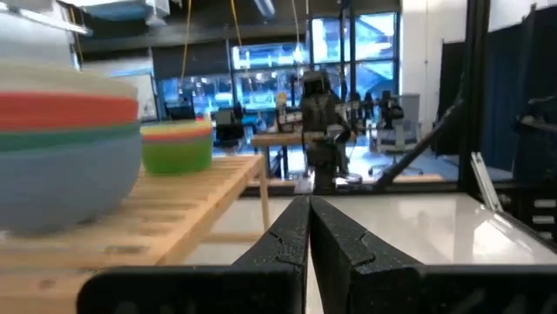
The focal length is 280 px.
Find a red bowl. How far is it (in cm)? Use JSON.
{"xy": [33, 110], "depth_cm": 19.2}
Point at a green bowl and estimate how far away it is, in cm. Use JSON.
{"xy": [16, 140], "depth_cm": 19.1}
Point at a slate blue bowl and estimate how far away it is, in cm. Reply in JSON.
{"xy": [68, 182], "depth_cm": 21.8}
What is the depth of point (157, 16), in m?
4.772
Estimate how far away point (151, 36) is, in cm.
491.3
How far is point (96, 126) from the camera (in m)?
0.224
